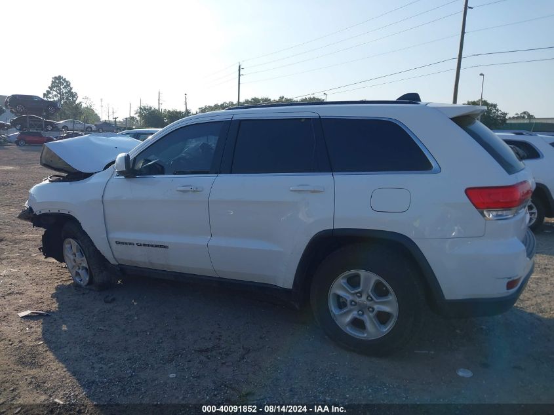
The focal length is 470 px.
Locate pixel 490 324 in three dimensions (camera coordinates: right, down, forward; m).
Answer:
(1.98, 1.08, 4.32)

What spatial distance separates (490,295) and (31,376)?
11.3ft

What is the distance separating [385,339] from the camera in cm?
358

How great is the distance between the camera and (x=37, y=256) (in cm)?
680

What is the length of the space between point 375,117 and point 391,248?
1049 mm

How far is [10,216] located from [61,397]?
777 cm

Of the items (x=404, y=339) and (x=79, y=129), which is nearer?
(x=404, y=339)

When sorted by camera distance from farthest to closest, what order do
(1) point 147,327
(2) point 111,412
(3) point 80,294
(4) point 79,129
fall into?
1. (4) point 79,129
2. (3) point 80,294
3. (1) point 147,327
4. (2) point 111,412

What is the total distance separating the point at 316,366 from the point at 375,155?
170 centimetres

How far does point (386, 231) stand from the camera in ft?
11.3

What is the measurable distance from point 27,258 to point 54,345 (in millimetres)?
3102

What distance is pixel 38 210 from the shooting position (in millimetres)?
5465

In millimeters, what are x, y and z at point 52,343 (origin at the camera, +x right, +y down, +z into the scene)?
(-1962, 1193, 4078)

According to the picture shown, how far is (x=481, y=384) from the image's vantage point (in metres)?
3.32

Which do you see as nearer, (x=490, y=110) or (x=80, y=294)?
(x=80, y=294)

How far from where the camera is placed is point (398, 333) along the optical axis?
352 cm

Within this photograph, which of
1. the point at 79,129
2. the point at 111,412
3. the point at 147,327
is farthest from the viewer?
the point at 79,129

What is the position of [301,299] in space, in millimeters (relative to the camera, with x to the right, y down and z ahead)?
(205, 781, 3939)

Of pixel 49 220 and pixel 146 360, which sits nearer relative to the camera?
pixel 146 360

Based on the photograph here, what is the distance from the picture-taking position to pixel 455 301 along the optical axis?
3352 mm

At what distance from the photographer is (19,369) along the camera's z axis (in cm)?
365

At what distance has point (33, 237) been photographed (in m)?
7.91

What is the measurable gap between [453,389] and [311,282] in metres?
1.34
